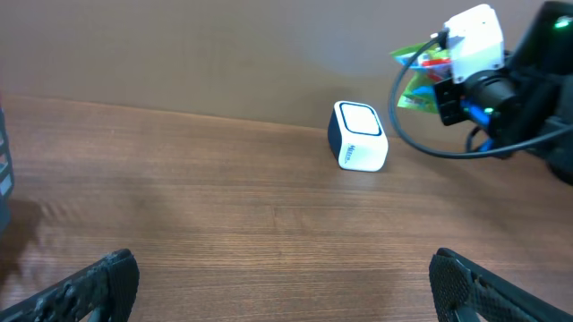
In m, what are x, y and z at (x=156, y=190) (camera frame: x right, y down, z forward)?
(-0.173, 0.038, 0.383)

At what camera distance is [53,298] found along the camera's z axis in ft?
0.208

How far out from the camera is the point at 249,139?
551mm

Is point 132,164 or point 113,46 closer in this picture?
point 132,164

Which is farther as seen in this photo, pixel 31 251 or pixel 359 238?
pixel 359 238

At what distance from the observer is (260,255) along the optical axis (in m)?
0.323

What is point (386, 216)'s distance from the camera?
430 mm

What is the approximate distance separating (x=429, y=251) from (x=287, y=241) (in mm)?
191

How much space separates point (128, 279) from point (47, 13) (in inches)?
23.47

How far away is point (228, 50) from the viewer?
550 mm

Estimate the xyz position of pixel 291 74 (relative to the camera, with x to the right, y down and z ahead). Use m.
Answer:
(0.009, -0.178, 0.593)

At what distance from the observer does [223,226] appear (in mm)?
350

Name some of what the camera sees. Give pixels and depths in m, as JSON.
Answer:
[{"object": "packet", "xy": [420, 75], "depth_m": 0.400}]

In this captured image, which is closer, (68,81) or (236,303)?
(236,303)

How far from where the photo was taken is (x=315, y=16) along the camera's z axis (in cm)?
53.8

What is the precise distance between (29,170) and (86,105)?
0.734 ft

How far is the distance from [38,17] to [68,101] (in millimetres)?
143

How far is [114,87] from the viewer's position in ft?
1.830
